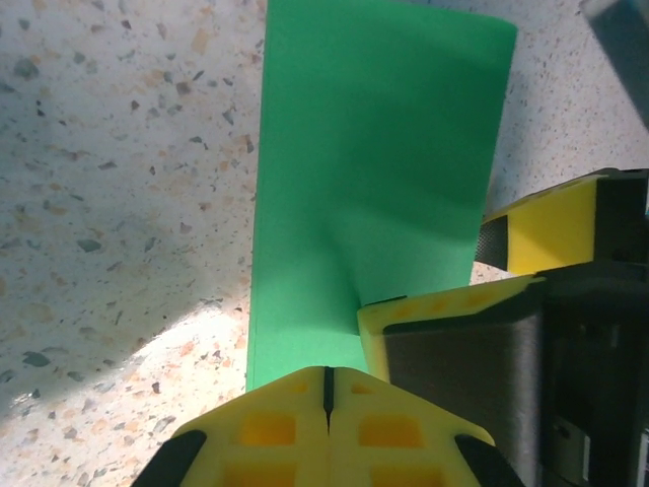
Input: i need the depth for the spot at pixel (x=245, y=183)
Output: 10.6 cm
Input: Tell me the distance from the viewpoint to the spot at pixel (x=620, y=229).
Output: 15.9 cm
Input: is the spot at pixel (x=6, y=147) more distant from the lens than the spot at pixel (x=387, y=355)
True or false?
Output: false
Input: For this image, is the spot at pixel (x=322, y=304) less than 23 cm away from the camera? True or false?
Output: true
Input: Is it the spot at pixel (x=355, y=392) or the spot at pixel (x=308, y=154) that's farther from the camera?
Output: the spot at pixel (x=308, y=154)
